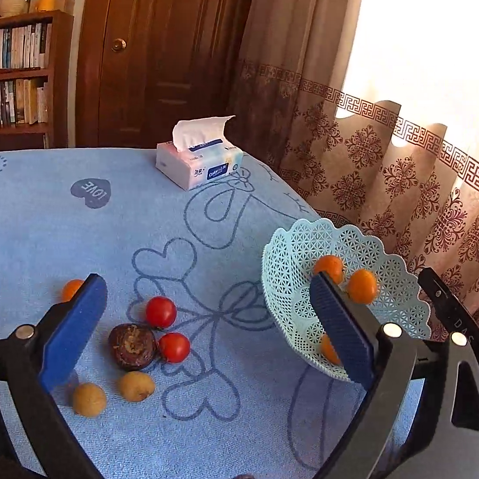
Q: If a robot correctly reported which side of the orange at 362,287 the dark brown fruit at 132,342 is on, what did it report, left or right?
A: Left.
Q: Were the photo printed and hung upside down on a wall, which of the tissue pack or the orange at 362,287 would be seen nearer the floor?
A: The tissue pack.
Q: Which vertical edge of the frame is the closest one to the orange at 362,287, right or left?
A: Right.
Q: Would the dark brown fruit at 132,342 get closer to the centre if the camera's view shifted left?
A: Yes.
Q: Viewing this photo on a small screen that starts at the top and scrolls down, which of the tissue pack or the dark brown fruit at 132,342 comes into view last?
A: The dark brown fruit.
